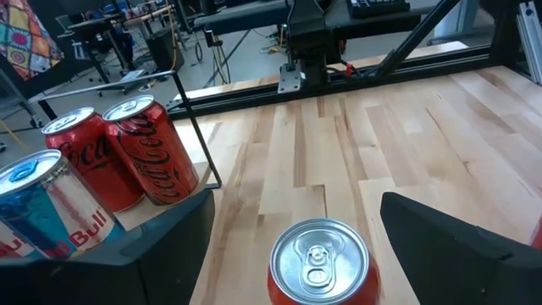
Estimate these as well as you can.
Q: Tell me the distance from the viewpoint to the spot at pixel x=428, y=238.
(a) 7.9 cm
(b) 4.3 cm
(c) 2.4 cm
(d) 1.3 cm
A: a
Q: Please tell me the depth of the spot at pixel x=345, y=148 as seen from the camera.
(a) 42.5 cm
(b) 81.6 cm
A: a
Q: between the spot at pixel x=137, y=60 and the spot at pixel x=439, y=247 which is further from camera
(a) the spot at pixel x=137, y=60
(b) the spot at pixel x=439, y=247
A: a
